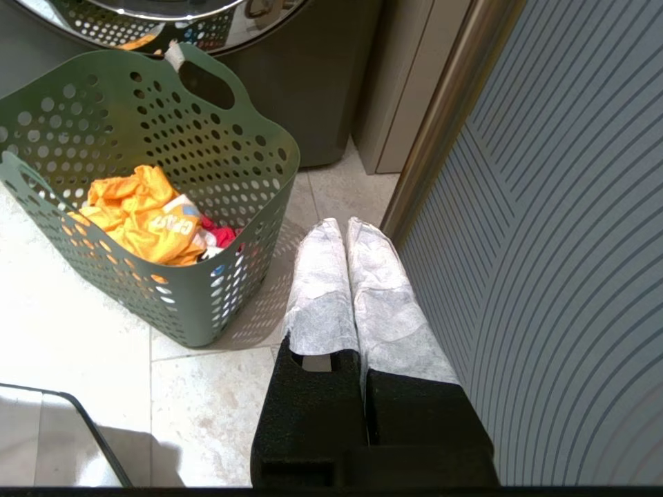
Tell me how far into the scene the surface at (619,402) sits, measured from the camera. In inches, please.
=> Roughly 13.0 in
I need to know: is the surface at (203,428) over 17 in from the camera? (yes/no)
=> Yes
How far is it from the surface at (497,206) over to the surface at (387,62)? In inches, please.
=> Roughly 20.2 in
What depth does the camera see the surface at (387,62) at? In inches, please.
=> Roughly 33.1 in
